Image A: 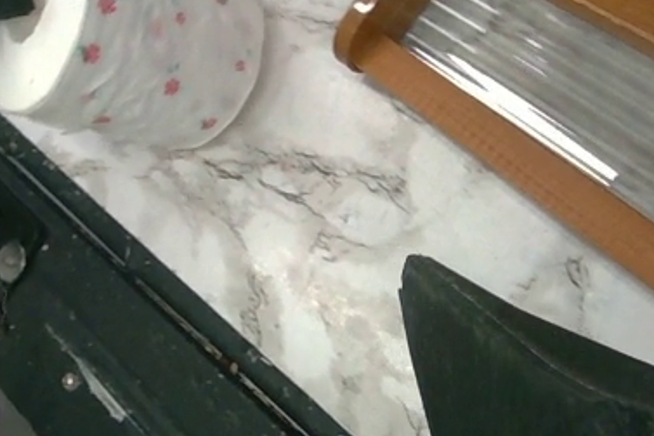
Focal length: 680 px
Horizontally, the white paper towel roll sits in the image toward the left.
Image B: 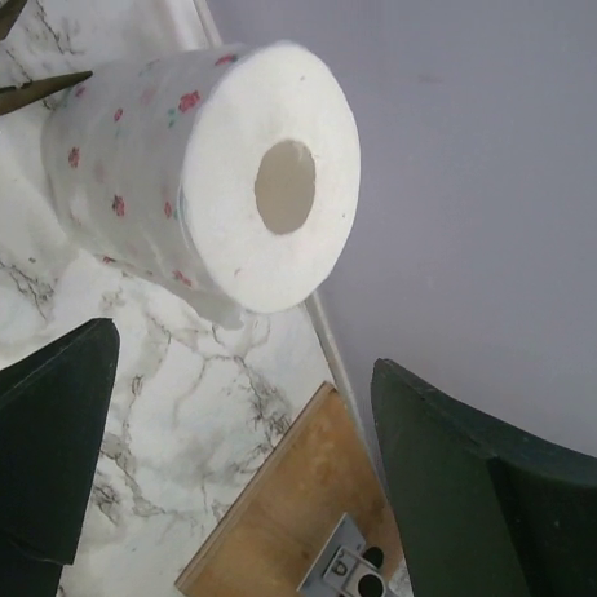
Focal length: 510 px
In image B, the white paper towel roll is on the left.
